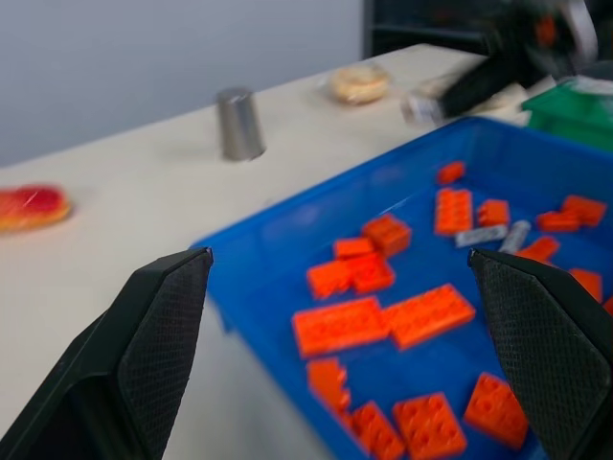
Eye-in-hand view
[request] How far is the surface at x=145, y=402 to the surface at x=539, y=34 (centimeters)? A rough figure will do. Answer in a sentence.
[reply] The direct distance between the surface at x=145, y=402 and the surface at x=539, y=34 works out to 33 cm.
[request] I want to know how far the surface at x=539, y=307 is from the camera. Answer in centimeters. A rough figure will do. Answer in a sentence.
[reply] The camera sees the surface at x=539, y=307 at a depth of 7 cm.
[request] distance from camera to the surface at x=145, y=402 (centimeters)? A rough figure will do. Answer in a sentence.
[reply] From the lens, the surface at x=145, y=402 is about 6 cm away.
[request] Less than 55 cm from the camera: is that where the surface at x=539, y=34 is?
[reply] yes
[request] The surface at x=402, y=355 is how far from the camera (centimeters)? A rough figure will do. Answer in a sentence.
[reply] The surface at x=402, y=355 has a depth from the camera of 25 cm.
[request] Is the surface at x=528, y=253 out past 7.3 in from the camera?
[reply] yes
